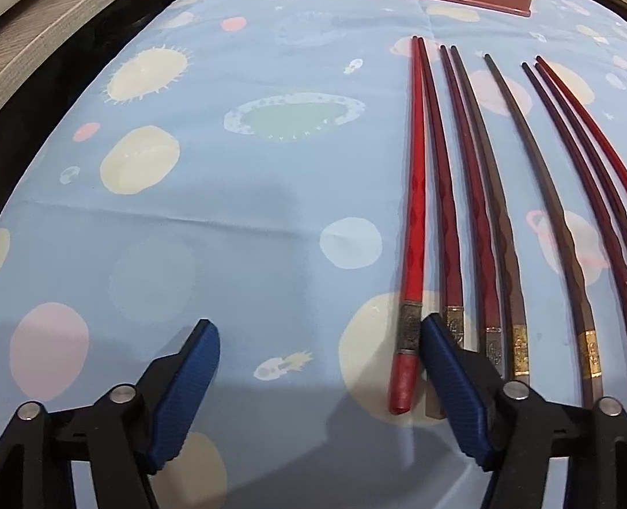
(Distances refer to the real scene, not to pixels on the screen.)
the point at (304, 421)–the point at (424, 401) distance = 4.1 centimetres
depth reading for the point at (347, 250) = 13.9 centimetres
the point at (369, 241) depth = 14.0 centimetres
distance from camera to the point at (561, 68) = 20.5 centimetres
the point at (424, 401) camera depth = 11.0 centimetres
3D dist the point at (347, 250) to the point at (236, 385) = 6.6 centimetres
